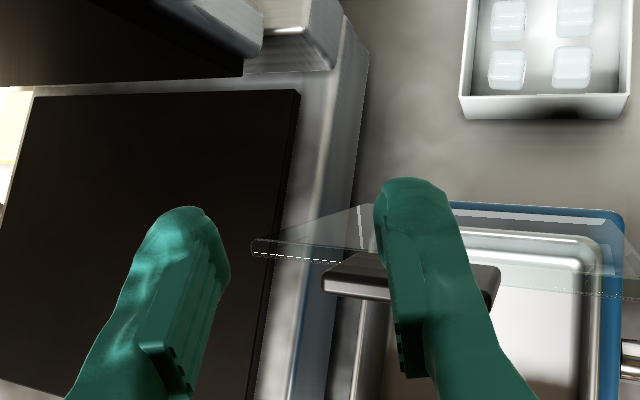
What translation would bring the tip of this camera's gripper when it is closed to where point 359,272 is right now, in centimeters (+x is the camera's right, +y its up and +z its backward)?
(1.4, -0.9, -0.1)

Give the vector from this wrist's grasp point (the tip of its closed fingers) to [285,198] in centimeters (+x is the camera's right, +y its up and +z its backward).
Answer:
(-2.4, 0.9, -31.1)

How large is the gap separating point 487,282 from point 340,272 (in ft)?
0.111

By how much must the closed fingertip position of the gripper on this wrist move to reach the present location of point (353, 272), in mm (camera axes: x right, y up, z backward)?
(13, -9, -1)

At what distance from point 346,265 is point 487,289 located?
3.5 cm

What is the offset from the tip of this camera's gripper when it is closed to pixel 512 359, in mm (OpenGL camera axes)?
(108, -77, -153)

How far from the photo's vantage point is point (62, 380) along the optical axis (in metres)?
0.462

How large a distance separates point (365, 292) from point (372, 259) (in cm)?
1.9

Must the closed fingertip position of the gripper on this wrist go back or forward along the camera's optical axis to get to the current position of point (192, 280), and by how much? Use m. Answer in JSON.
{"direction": "back", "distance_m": 0.018}

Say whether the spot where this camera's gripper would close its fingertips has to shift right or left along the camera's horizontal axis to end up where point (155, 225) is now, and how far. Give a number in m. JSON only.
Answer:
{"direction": "left", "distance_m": 0.032}

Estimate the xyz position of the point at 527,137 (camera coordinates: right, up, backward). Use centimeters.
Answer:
(18.8, 5.7, -46.8)

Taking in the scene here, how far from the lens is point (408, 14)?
1.777 feet

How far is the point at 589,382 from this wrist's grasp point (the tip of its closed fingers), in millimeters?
171

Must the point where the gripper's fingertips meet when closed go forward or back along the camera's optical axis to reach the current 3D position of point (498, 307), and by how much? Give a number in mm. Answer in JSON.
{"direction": "forward", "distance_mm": 161}

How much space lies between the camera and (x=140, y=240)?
18.26 inches

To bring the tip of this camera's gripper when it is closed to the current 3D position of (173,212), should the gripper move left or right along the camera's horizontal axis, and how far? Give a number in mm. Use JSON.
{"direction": "left", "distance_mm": 28}

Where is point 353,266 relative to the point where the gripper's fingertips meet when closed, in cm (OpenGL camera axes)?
(1.3, -0.9, -0.7)

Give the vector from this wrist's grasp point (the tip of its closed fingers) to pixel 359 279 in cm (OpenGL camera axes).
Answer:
(1.4, -1.1, 0.2)

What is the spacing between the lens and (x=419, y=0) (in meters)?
0.540

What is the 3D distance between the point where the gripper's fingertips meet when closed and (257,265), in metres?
0.297
